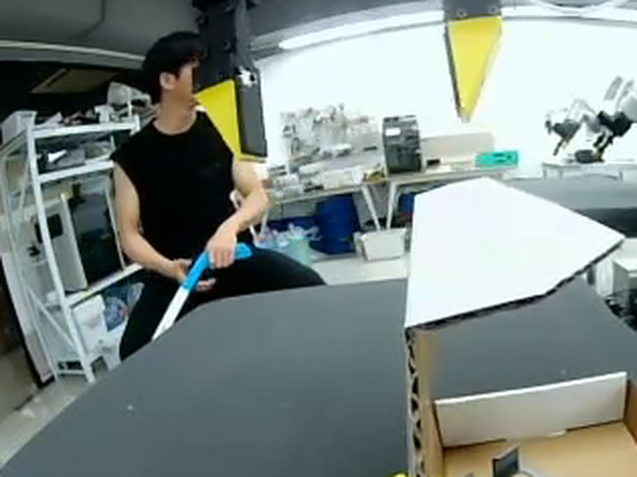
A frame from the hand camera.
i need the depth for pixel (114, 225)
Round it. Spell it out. three hundred eighteen centimetres
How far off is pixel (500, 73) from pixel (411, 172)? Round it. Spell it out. one hundred fifty-one centimetres
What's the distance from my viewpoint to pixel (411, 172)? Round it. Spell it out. four hundred forty-one centimetres
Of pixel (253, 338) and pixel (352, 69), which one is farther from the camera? pixel (352, 69)
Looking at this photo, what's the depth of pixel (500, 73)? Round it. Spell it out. four hundred sixteen centimetres
